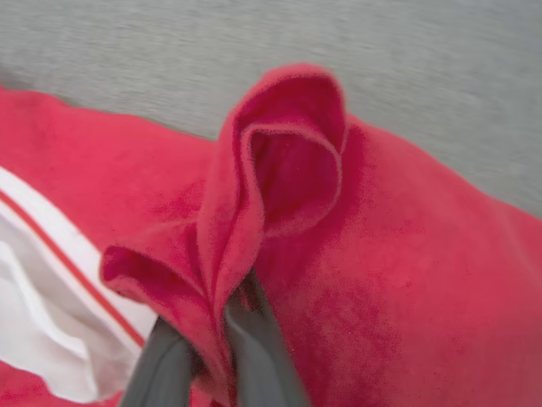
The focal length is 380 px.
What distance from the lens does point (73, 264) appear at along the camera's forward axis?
13.6 cm

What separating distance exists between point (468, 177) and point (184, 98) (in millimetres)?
129

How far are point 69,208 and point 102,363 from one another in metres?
0.060

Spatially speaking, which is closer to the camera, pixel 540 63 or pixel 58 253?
pixel 58 253

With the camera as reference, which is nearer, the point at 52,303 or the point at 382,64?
the point at 52,303

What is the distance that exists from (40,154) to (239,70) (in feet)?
0.325

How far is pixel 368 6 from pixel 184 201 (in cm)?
13.2

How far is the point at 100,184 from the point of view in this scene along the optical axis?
14.8 cm

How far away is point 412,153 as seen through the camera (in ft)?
0.559

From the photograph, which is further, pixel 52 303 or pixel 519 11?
pixel 519 11

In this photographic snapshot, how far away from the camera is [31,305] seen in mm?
127

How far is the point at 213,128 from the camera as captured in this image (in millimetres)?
176

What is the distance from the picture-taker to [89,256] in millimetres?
137

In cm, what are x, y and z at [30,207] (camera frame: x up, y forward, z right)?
(-0.2, 14.0, -9.6)

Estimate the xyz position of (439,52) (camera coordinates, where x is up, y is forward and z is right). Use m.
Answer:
(0.069, 0.188, 0.076)

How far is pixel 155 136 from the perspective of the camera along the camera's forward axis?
6.32 inches

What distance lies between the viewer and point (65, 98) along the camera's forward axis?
0.180 meters

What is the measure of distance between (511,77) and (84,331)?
20.8cm

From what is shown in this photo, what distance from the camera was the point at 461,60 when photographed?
187mm

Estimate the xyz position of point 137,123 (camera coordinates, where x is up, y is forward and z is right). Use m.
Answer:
(0.036, 0.163, -0.059)

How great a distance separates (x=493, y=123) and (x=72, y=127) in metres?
0.183
